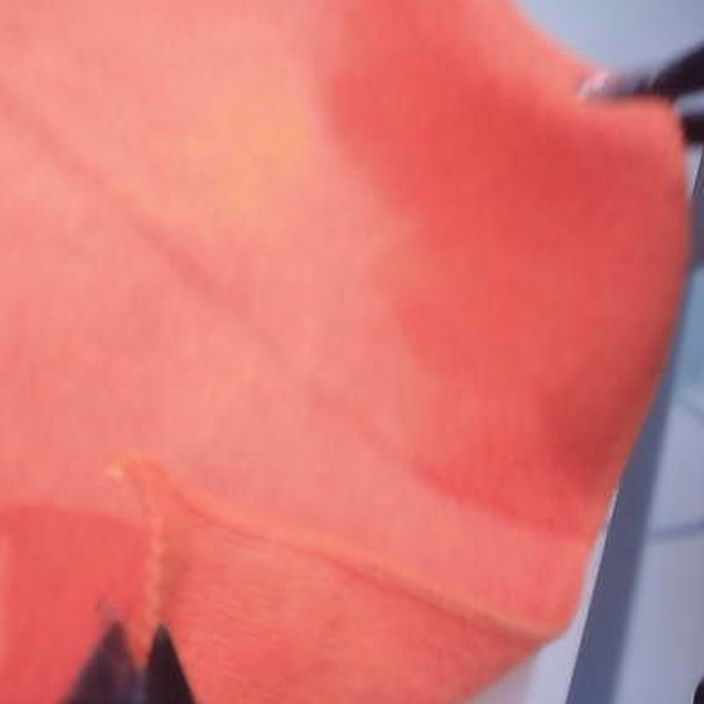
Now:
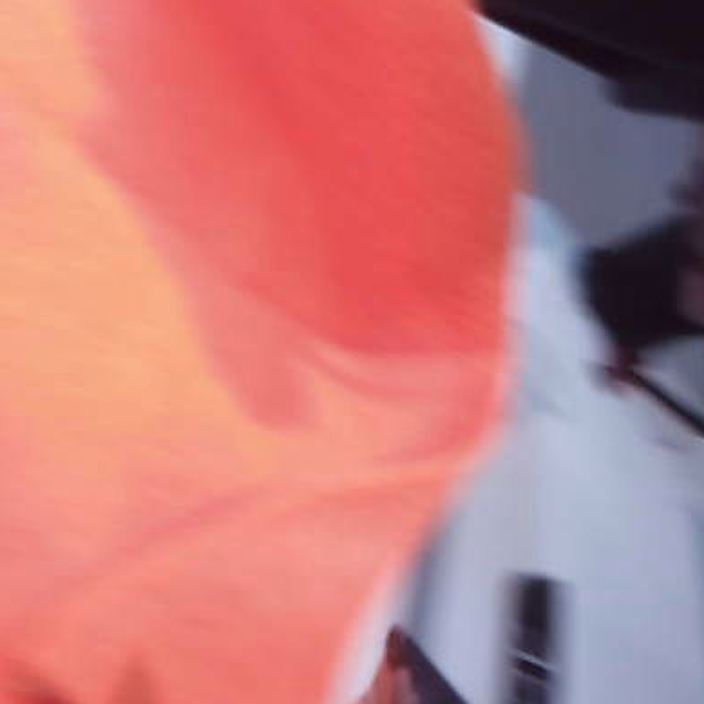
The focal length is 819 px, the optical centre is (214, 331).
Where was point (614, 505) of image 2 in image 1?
out of view
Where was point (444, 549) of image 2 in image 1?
[631, 645]
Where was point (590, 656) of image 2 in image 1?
out of view
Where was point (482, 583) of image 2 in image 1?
[676, 682]
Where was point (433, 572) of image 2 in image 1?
[619, 669]
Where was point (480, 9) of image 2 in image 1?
moved
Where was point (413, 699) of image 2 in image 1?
on the gripper
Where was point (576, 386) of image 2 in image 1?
out of view
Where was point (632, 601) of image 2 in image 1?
out of view
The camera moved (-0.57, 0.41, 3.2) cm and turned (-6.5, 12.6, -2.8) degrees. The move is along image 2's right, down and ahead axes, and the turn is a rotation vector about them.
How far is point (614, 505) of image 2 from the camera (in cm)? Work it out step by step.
Same point in image 1: out of view, so can't triangulate
Depth ≈ 34.9 cm
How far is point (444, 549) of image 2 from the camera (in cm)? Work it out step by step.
Same point in image 1: (631, 645)
Lens distortion: small
Without the rotation = (631, 645) rotated by (6.5, -12.6, 2.8) degrees = (402, 536)
Parallax in x = 402 - 444 = -42 px
Pixels from centre = 402 - 214 = 188 px
Depth = (focal length * move right - pixels from centre * move ahead) / parallax = (819 * (-0.57) - 188 * 3.2) / (-42) = (-466.83 - 601.6) / (-42) = -1068.43 / (-42) = 25.4 cm
